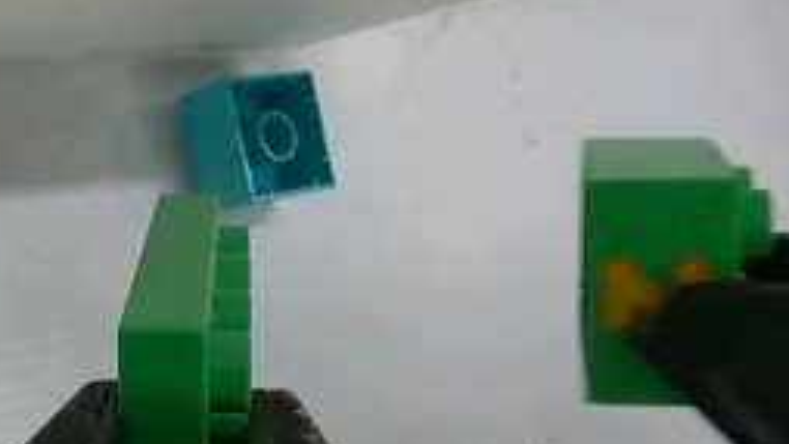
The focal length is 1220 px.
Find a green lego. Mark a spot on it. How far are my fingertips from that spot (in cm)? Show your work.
Where the fingertips would meet: at (208, 414), depth ≈ 14.9 cm
Green lego: at (672, 215), depth ≈ 15.9 cm
Forward = object depth - fingertip depth = 15.9 - 14.9 = 1.0 cm
Right of the fingertips ≈ 6.0 cm
Down from the fingertips ≈ -2.5 cm
Total distance = √(forward² + right² + down²) = √(1.0² + 6.0² + (-2.5)²) = 6.6 cm
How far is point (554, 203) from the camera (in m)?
0.428
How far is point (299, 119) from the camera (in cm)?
32.2
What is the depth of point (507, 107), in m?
0.416
